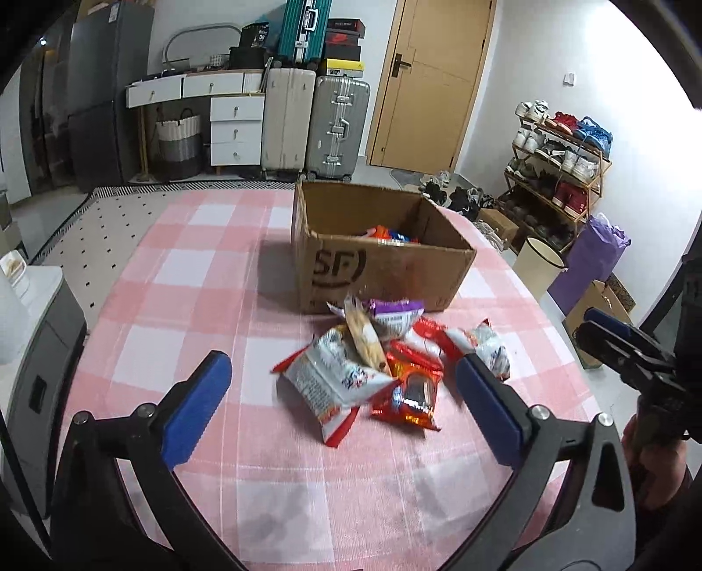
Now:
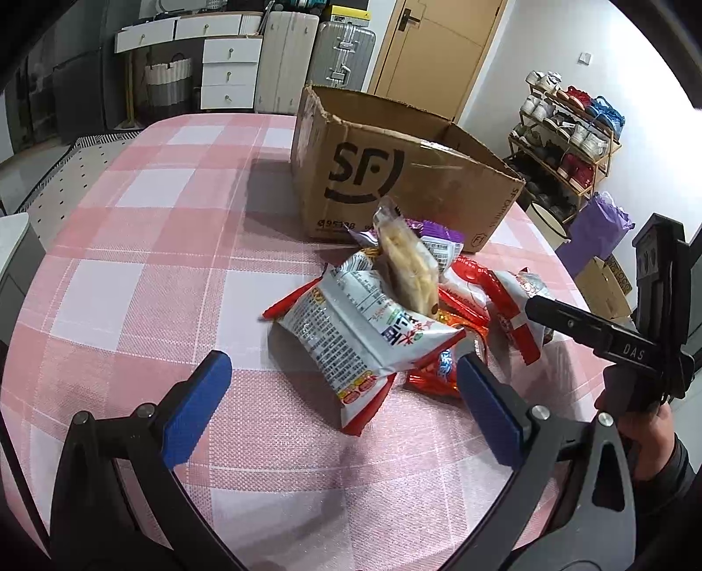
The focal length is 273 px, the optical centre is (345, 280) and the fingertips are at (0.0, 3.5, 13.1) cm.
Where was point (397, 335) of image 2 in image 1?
[350, 383]
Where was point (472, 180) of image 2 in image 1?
[426, 260]
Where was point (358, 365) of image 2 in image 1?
[328, 400]
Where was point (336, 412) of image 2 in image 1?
[320, 430]
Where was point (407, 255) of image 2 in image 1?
[361, 331]
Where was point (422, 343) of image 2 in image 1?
[368, 387]
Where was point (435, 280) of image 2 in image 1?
[385, 345]
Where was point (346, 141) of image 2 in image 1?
[322, 248]
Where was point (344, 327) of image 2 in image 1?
[320, 377]
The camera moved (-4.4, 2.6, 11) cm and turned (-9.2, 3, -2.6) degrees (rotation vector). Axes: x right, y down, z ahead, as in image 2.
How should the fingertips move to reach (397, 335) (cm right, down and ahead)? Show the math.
Same point in image 1: (350, 383)
Lens distortion: small
Without the rotation = (350, 383) rotated by (9.2, -3, 2.6) degrees = (332, 335)
Shift in x = 332 - 397 = -65 px
Pixels from centre = 332 - 345 = -13 px
Depth = (focal length * move right - pixels from centre * move ahead) / shift = (273 * (-4.4) - (-13) * 11) / (-65) = (-1201.2 - (-143)) / (-65) = -1058.2 / (-65) = 16.3 cm
Right of the camera ~ 3.2 cm
Down from the camera ~ 3.4 cm
From the fingertips = (right, down, depth) - fingertips = (3.2, 3.4, 16.3) - (0.0, 3.5, 13.1) = (3.2, -0.1, 3.2) cm
Between the fingers? no
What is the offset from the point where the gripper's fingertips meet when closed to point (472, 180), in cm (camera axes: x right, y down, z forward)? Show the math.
Same point in image 1: (426, 260)
Lens distortion: too large to triangulate
Depth ~ 26.4 cm
Right of the camera ~ 14.1 cm
Down from the camera ~ -11.0 cm
From the fingertips = (right, down, depth) - fingertips = (14.1, -11.0, 26.4) - (0.0, 3.5, 13.1) = (14.1, -14.5, 13.3) cm
Between the fingers? no
